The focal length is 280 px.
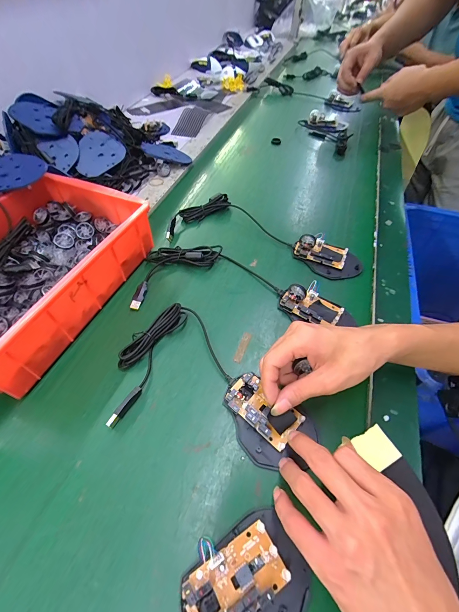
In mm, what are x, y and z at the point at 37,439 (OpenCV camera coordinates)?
(-201, 140, 292)

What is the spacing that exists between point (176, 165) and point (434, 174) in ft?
2.40

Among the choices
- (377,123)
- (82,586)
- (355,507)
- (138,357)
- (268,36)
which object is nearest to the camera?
(355,507)

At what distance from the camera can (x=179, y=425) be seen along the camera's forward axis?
0.979ft

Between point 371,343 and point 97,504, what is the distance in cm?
29.6

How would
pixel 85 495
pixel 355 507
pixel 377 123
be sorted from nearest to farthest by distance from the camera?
pixel 355 507
pixel 85 495
pixel 377 123

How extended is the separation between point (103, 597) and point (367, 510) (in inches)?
8.62

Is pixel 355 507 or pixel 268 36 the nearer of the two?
pixel 355 507

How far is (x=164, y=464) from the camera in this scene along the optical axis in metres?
0.28

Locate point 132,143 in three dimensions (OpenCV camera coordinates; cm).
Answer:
(-19.8, -33.1, 57.1)

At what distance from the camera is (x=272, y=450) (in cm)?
28.2

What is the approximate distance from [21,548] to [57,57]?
6.416ft

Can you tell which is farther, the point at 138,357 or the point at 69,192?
the point at 69,192

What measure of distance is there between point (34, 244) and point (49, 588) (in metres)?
0.40

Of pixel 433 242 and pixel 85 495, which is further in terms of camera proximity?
pixel 433 242

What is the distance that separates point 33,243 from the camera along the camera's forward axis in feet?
1.35

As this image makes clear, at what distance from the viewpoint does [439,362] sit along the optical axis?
11.55 inches

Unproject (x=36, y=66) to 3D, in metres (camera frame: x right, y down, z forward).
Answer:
(-0.972, -1.208, 1.408)

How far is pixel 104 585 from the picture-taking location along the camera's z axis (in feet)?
0.75

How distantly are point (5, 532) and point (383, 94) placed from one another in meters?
0.96

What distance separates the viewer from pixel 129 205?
40.8 centimetres

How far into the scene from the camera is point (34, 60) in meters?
1.40

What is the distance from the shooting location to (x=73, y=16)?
123.7 cm
